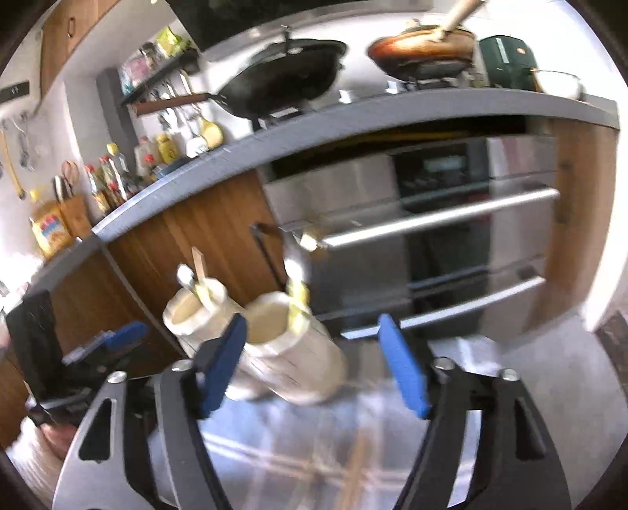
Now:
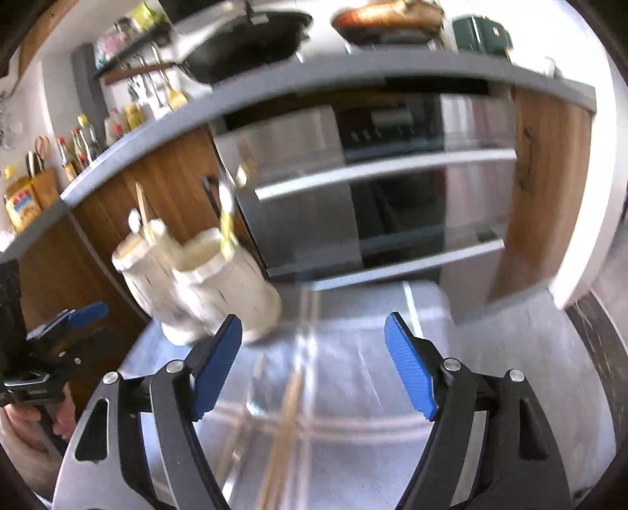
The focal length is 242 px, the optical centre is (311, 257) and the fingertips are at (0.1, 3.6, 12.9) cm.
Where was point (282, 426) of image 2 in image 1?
[348, 479]
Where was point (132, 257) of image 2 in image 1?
[192, 323]
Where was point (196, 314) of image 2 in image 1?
[262, 378]
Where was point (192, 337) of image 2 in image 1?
[252, 393]
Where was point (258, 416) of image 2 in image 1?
[324, 470]
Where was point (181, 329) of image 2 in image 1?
[241, 387]
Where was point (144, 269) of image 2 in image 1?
[206, 336]
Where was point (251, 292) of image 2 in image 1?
[321, 359]
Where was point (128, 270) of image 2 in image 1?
[188, 336]
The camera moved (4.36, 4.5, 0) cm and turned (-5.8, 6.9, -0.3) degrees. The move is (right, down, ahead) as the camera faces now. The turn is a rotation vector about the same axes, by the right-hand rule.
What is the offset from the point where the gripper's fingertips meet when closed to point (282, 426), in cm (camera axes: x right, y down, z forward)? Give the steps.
Match in image 1: (348, 479)
Lens distortion: too large to triangulate
Estimated depth ≈ 18.6 cm
Right of the camera ≈ -2.7 cm
Down from the camera ≈ 16.0 cm
From the fingertips = (right, down, depth) − fingertips = (-2.7, 16.0, 18.6) − (0.1, 3.6, 12.9) = (-2.8, 12.4, 5.7) cm
Is that point where the fingertips would close? no
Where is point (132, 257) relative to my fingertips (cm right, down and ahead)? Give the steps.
Match in image 1: (192, 323)
Lens distortion: too large to triangulate
Estimated depth ≈ 20.2 cm
Right of the camera ≈ -18.6 cm
Down from the camera ≈ 0.0 cm
From the fingertips = (right, down, depth) − fingertips = (-18.6, 0.0, 20.2) − (0.1, 3.6, 12.9) = (-18.7, -3.6, 7.3) cm
Is that point where the fingertips would close? no
